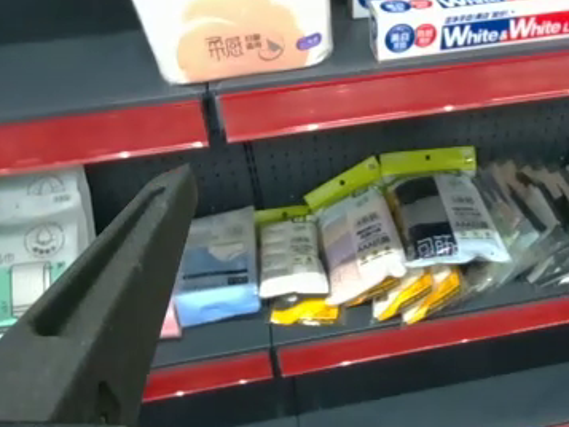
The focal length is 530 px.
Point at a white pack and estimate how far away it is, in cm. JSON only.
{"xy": [292, 265], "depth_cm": 78.9}
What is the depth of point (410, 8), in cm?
44.3
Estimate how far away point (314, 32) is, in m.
0.45
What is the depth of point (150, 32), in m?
0.42
